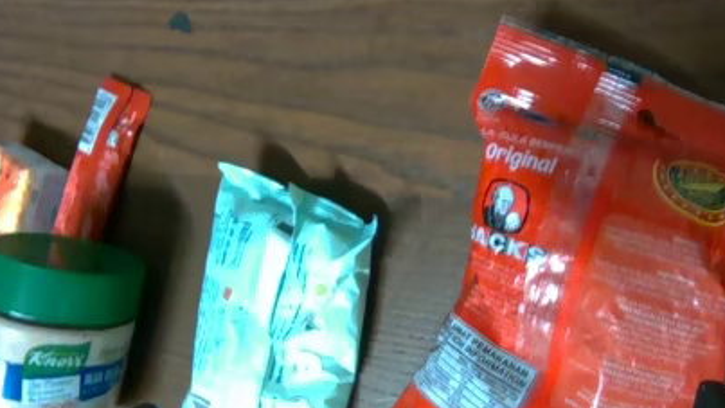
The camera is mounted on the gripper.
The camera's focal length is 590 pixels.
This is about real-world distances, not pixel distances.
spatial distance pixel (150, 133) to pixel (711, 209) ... 256 mm
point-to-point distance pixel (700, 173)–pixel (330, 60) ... 157 mm
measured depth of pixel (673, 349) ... 156 mm
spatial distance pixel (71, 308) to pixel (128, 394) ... 75 mm
